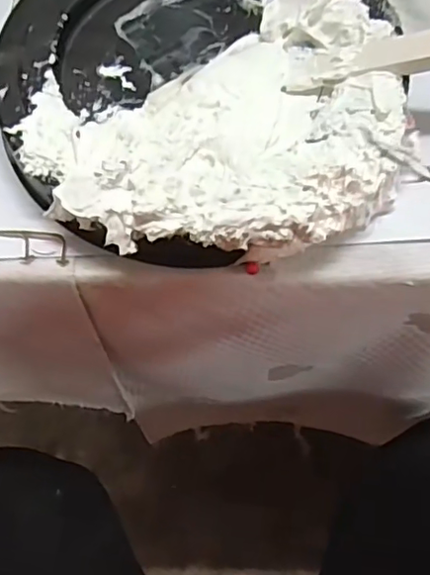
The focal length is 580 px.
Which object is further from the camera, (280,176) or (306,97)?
(306,97)

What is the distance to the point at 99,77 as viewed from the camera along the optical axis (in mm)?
402

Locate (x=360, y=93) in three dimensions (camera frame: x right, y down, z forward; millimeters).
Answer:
(93, -124, 369)

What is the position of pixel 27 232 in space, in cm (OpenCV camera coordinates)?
(-12.4, -3.7, 37.8)

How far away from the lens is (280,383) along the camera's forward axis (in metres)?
0.58

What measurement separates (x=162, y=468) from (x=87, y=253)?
2.387 feet

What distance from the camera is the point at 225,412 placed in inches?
31.05

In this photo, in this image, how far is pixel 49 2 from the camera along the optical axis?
413 mm

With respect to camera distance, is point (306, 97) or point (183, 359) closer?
point (306, 97)

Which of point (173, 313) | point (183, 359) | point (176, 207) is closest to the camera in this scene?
point (176, 207)

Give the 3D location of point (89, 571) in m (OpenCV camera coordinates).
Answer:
(-0.105, 0.237, 0.484)

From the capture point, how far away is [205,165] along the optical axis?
1.177 feet

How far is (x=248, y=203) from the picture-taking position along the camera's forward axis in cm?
33.3

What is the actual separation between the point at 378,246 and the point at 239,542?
0.74 m

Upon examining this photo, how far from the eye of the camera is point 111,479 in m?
1.02

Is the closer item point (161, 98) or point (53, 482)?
point (161, 98)

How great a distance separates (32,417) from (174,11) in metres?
0.78

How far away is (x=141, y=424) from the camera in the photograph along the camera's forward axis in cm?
76.3

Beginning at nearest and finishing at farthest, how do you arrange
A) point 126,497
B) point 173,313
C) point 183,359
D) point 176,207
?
1. point 176,207
2. point 173,313
3. point 183,359
4. point 126,497

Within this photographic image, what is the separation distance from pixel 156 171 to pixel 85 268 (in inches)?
3.14

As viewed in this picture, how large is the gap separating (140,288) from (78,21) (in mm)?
206

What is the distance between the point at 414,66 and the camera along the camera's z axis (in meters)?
0.37

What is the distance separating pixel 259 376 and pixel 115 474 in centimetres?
58.0
